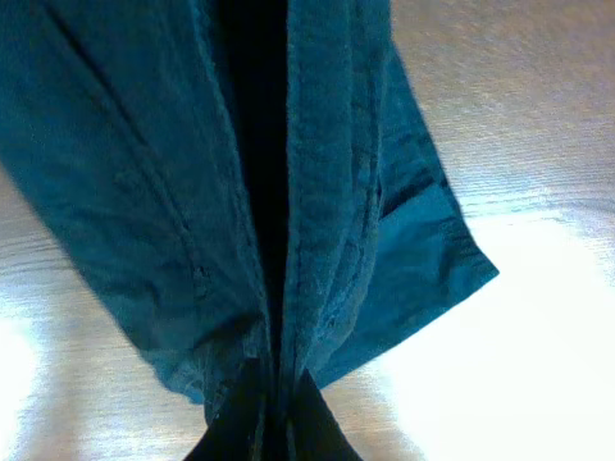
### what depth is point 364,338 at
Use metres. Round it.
0.33 m

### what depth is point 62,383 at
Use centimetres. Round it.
34 cm

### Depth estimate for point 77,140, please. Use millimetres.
274 mm

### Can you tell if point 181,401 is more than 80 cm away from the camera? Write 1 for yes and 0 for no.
0

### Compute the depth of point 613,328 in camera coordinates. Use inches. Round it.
14 in

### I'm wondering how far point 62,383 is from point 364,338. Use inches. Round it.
10 in

